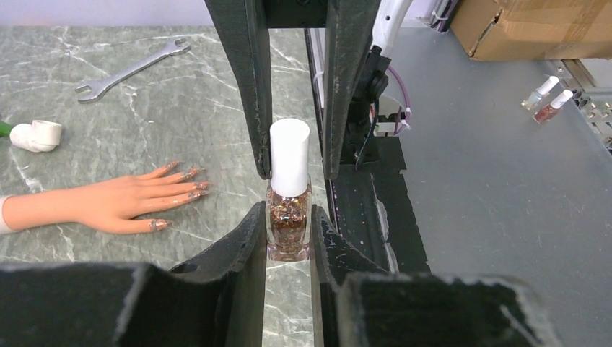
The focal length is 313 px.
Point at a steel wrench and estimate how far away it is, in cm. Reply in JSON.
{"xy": [131, 68], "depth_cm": 57.3}
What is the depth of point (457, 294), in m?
0.034
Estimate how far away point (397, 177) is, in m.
0.490
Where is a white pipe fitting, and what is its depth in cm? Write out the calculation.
Location: (37, 134)
Edge pixels: (35, 120), (35, 151)
Size in pixels = 151 − 120 = 31 px
True size ≈ 4.7 cm
Depth = focal length × true size / size in pixels = 313 × 4.7 / 31 = 47.5 cm
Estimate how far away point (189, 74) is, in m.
0.581
